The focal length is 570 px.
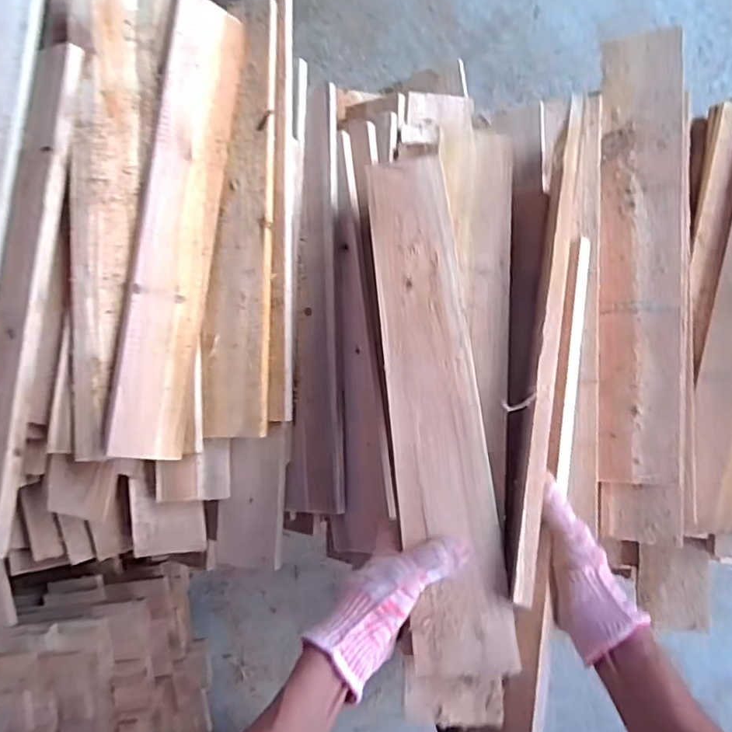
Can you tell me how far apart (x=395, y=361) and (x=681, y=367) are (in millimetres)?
322

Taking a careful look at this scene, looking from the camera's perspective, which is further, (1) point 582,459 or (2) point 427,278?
(1) point 582,459

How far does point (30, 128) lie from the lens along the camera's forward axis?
1.730 ft

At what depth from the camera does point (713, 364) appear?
2.160 feet

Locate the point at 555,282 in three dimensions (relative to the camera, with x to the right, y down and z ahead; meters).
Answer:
(0.175, -0.077, 0.535)

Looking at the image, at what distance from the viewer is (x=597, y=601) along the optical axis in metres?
0.48

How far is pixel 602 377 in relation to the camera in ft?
2.16

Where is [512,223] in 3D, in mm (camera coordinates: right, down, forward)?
(153, -150, 604)

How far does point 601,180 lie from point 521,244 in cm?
14.3

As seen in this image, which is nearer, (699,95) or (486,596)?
(486,596)

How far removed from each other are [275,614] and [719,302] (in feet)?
3.07

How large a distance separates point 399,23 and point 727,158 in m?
0.66

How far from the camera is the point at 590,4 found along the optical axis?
40.67 inches

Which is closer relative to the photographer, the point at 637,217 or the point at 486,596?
the point at 486,596

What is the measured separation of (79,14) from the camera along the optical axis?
0.54 meters

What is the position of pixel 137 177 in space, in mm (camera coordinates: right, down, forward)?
(-238, -196, 582)

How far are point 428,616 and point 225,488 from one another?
0.29m

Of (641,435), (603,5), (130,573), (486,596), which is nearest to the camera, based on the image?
(486,596)

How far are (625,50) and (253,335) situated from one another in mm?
522

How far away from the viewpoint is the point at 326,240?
65.7cm

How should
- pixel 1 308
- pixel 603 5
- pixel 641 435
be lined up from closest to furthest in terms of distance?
pixel 1 308 → pixel 641 435 → pixel 603 5

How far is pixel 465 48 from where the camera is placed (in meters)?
1.04

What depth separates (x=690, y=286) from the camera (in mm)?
676
